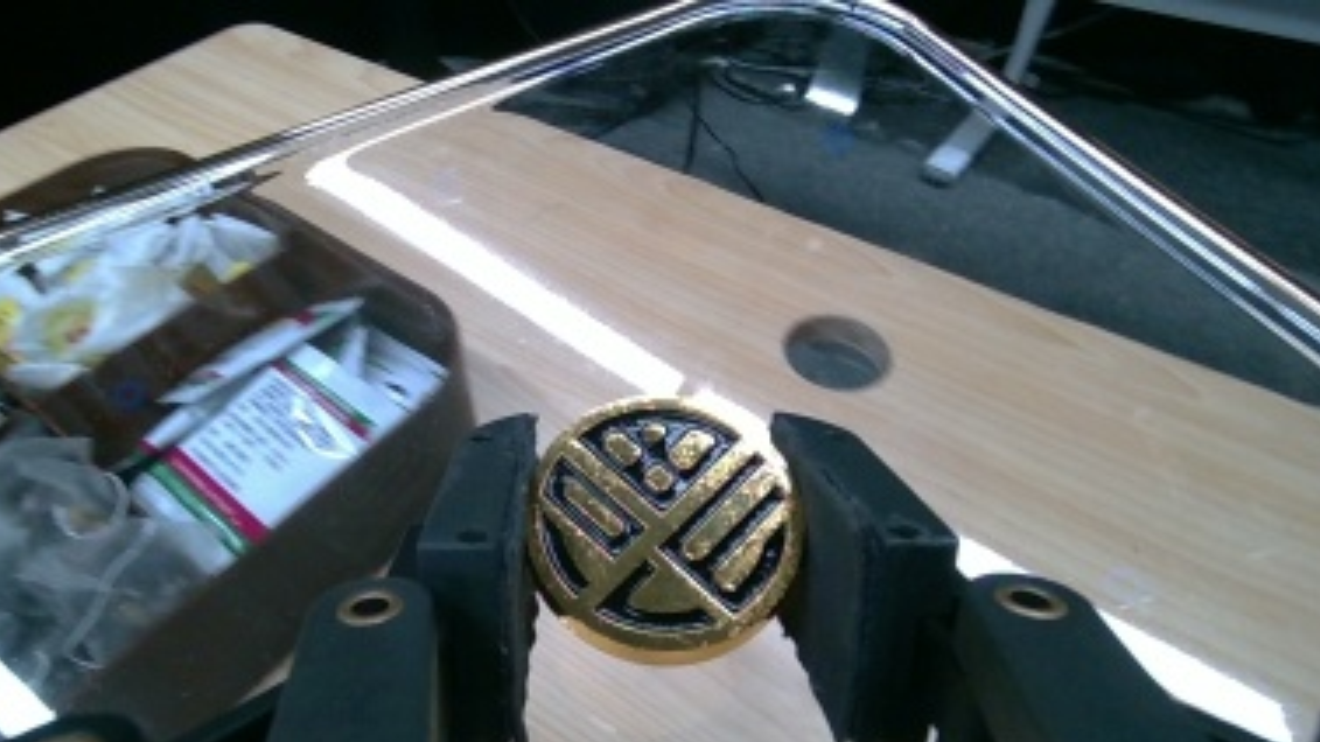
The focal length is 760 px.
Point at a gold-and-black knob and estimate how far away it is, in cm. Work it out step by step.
Position in the image: (663, 554)
Edge pixels: (665, 400), (665, 649)
Size in pixels = 649 − 400 = 249 px
Real size ≈ 3.0 cm
Depth = focal length × real size / size in pixels = 760 × 3.0 / 249 = 9.2 cm
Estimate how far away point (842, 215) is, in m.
1.51
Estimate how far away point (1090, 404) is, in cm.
33.4
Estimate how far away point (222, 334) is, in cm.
32.8
